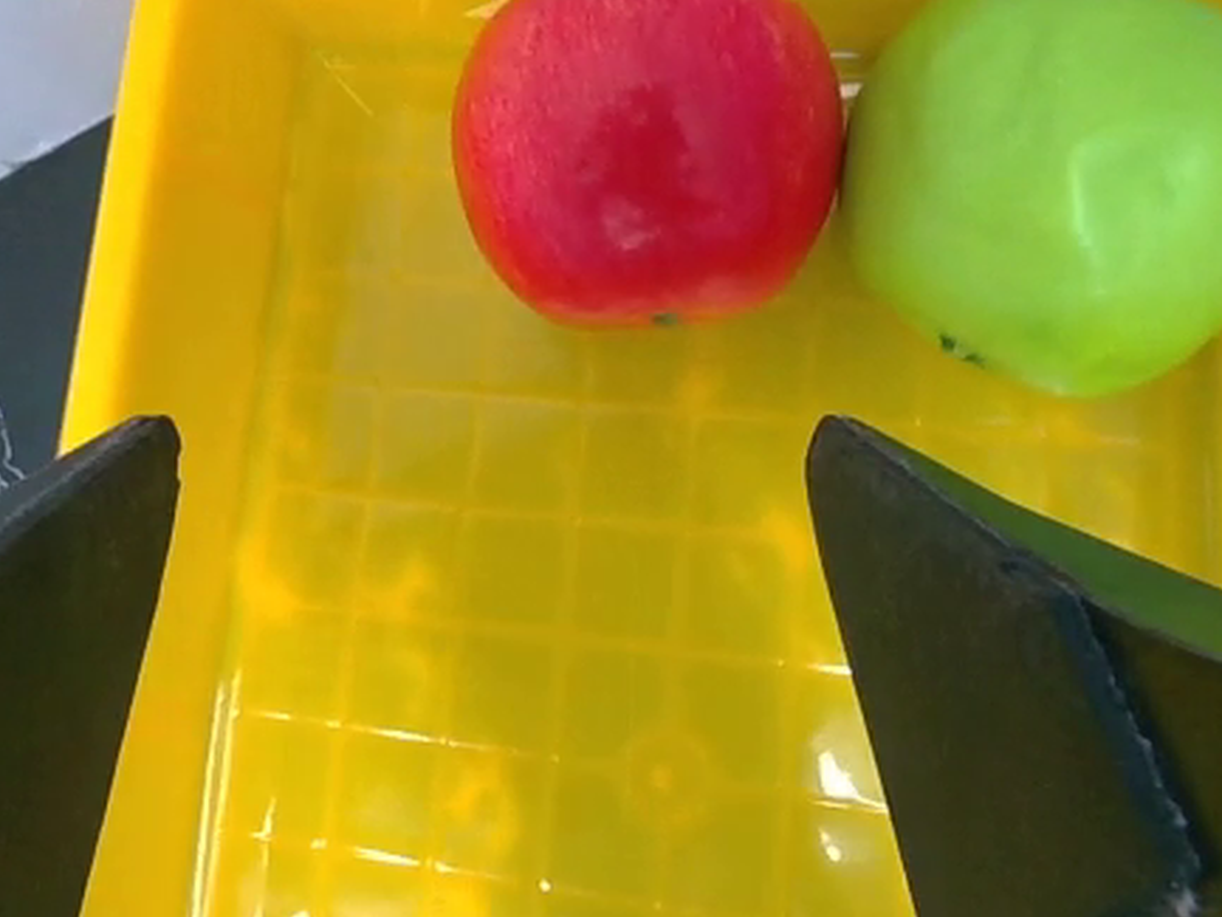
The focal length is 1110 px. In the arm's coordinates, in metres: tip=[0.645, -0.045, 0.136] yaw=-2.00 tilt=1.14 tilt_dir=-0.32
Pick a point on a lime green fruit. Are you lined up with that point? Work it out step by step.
Lime green fruit: pixel (1076, 176)
Where the gripper would land if it went straight down: (603, 507)
Offset right in the image ≈ 0.090 m
Offset up in the image ≈ 0.048 m
Image right, in the arm's axes = (cos(yaw), sin(yaw)) = (cos(-2.00), sin(-2.00)) = (-0.416, -0.909)
Image up, in the arm's axes = (-sin(yaw), cos(yaw)) = (0.909, -0.416)
Move = offset right × image right + offset up × image up = 0.090 × (-0.416, -0.909) + 0.048 × (0.909, -0.416) = (0.006, -0.102) m
Goal = tip + move = (0.645, -0.045) + (0.006, -0.102) = (0.651, -0.147) m
Distance to move = √(0.006² + (-0.102)²) = 0.102 m
Lined up (within 0.02 m)? 0.102 ≥ 0.02, so no
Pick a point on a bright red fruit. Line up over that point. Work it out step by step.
Bright red fruit: pixel (644, 105)
Where the gripper would land if it went straight down: (603, 507)
Offset right in the image ≈ 0.020 m
Offset up in the image ≈ 0.064 m
Image right, in the arm's axes = (cos(yaw), sin(yaw)) = (cos(-2.00), sin(-2.00)) = (-0.416, -0.909)
Image up, in the arm's axes = (-sin(yaw), cos(yaw)) = (0.909, -0.416)
Move = offset right × image right + offset up × image up = 0.020 × (-0.416, -0.909) + 0.064 × (0.909, -0.416) = (0.050, -0.045) m
Goal = tip + move = (0.645, -0.045) + (0.050, -0.045) = (0.695, -0.090) m
Distance to move = √(0.050² + (-0.045)²) = 0.067 m
Lined up already (within 0.02 m)? 0.067 ≥ 0.02, so no
